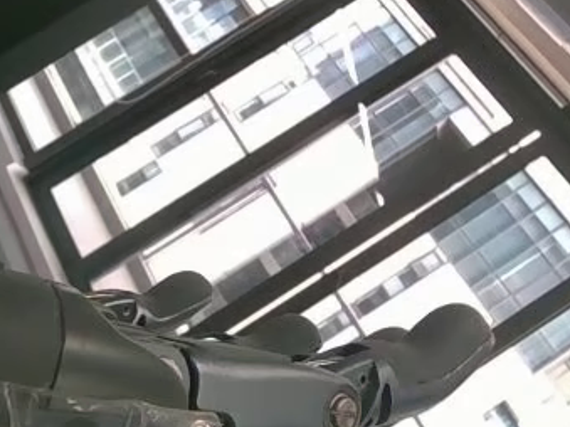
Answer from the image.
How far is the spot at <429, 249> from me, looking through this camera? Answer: 313 centimeters
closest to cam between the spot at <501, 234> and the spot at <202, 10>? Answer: the spot at <501, 234>
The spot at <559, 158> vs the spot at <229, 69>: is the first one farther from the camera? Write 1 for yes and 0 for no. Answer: 0
